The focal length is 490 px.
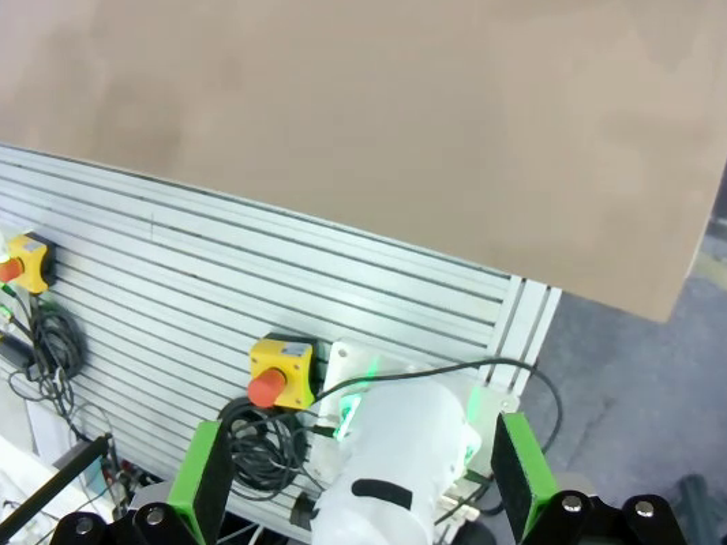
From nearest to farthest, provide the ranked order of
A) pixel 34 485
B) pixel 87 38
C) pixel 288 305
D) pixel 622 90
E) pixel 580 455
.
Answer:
pixel 622 90 < pixel 87 38 < pixel 288 305 < pixel 34 485 < pixel 580 455

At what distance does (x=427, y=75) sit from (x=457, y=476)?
424 millimetres

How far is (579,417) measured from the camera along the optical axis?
4.452ft

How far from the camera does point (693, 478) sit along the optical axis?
1.300m

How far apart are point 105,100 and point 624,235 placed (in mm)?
511

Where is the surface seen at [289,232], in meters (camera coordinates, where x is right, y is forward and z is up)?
(-0.089, 0.594, 0.049)

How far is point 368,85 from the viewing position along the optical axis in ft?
1.252

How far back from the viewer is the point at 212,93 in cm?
42.0

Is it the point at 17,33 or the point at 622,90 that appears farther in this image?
the point at 17,33

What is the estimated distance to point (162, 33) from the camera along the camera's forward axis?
41.1 cm

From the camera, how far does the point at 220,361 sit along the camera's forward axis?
694 millimetres

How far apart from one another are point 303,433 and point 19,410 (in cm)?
86.6

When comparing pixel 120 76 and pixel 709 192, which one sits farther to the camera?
pixel 120 76

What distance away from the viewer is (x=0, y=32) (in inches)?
18.16

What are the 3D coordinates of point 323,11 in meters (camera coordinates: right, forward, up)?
(-0.032, 0.370, 0.215)

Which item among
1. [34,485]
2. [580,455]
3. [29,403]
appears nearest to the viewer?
[34,485]

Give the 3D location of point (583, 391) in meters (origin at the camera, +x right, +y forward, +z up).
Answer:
(0.644, 1.330, -0.345)

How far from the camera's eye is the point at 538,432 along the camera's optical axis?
1.394 meters

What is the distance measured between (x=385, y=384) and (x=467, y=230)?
263 millimetres

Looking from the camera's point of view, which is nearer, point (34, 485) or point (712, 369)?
point (34, 485)

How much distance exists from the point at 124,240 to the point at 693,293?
135.3 centimetres

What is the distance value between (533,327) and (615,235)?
0.207 metres

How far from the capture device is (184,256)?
2.138ft
